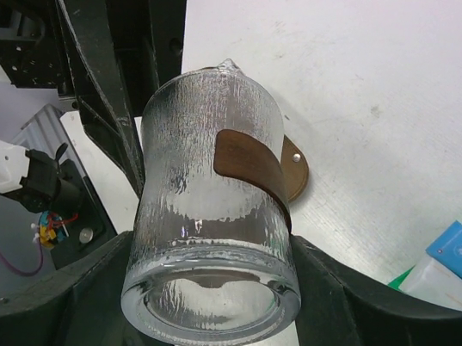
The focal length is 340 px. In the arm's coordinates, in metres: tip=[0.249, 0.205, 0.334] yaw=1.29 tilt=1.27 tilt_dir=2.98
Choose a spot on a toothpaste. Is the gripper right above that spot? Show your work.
Toothpaste: at (457, 249)
Going straight down, the gripper lands at: (210, 242)
Offset right in the picture ≈ 0.162 m
Offset up in the picture ≈ 0.044 m, ignoring height (the point only appears below the landing spot because of the viewpoint)
Picture right, in the arm's axes = (cos(yaw), sin(yaw)) = (cos(1.29), sin(1.29)) = (0.277, 0.961)
Picture up, in the arm's axes = (-sin(yaw), cos(yaw)) = (-0.961, 0.277)
Move = offset right × picture right + offset up × picture up = 0.162 × (0.277, 0.961) + 0.044 × (-0.961, 0.277) = (0.003, 0.168) m
Goal = tip + move = (0.249, 0.205) + (0.003, 0.168) = (0.252, 0.373) m
Distance to move = √(0.003² + 0.168²) = 0.168 m
Lined up (within 0.02 m)? 0.168 ≥ 0.02, so no
